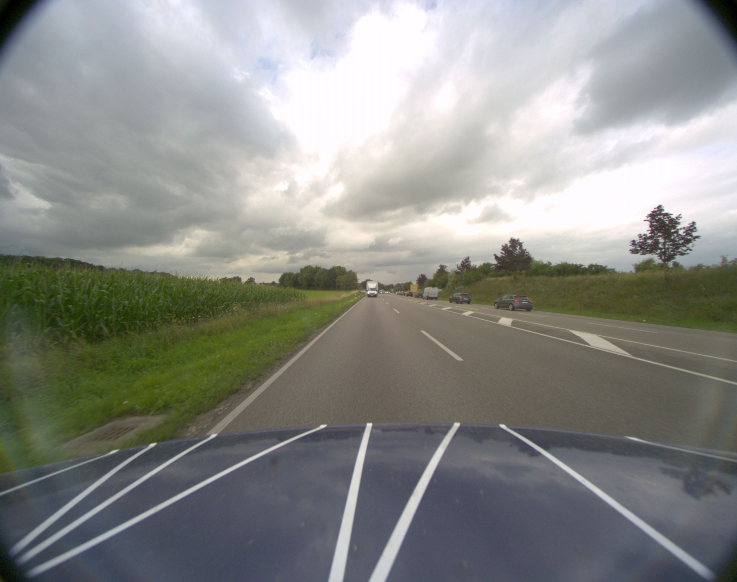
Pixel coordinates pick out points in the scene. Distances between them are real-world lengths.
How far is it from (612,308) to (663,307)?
124 inches

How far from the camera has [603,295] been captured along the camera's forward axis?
867 inches

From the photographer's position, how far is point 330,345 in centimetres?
805

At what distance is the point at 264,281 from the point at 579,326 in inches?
855

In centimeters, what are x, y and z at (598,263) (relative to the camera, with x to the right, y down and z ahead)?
(2764, -364, 3123)

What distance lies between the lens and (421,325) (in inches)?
459

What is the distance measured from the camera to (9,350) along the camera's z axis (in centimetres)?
483

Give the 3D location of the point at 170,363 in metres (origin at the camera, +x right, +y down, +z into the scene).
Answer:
(-4.71, 1.65, 6.10)

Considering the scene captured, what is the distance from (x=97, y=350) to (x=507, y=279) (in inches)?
1942

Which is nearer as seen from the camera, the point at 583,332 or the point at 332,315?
the point at 583,332

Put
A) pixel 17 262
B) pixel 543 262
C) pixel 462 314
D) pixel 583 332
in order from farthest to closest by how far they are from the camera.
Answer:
pixel 543 262, pixel 462 314, pixel 583 332, pixel 17 262

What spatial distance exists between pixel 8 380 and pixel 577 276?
40788 mm

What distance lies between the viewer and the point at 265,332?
11.0 m

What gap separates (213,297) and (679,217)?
2959cm

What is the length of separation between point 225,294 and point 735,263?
117ft

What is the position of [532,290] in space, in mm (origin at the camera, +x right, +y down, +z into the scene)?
(20588, -434, 32678)

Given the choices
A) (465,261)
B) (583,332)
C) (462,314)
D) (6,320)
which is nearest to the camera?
(6,320)

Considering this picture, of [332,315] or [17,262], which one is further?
[332,315]

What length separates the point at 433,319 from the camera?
14200 millimetres

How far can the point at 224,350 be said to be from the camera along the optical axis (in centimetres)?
788

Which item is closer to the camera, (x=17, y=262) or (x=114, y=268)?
(x=17, y=262)

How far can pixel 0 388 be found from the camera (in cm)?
397

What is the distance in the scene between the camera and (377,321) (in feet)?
45.4
